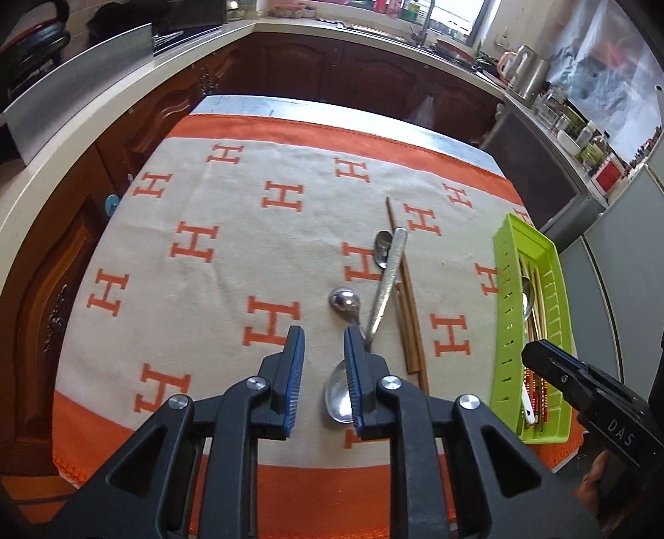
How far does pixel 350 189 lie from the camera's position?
315 mm

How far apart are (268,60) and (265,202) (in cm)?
88.1

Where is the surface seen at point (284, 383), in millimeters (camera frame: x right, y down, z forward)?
(-16, 39, 82)

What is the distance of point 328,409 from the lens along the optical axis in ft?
0.590

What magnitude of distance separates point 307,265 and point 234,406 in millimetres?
186

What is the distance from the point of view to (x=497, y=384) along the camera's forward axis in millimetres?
212

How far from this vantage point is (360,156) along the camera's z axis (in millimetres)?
358

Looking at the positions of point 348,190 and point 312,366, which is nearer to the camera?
point 312,366

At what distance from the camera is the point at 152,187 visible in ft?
0.839

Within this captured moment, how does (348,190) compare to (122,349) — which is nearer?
(122,349)

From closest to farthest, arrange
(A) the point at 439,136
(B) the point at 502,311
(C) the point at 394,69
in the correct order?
(B) the point at 502,311 → (A) the point at 439,136 → (C) the point at 394,69

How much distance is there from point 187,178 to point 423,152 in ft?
1.242

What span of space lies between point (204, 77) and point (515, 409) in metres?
0.850

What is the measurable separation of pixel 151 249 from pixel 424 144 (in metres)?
0.474

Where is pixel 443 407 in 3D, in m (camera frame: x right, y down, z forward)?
(0.035, 0.043, 0.067)

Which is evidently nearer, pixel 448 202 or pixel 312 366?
pixel 312 366

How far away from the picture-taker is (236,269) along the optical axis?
0.753 ft

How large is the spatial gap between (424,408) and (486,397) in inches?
8.60

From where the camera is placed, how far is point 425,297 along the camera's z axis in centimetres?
25.7

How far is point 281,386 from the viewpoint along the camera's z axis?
80 mm

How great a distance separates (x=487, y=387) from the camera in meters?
0.216

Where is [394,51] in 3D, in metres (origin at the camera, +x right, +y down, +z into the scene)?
(0.245, -0.818, 0.704)

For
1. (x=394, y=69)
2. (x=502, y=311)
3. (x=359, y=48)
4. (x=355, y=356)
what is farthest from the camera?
(x=394, y=69)
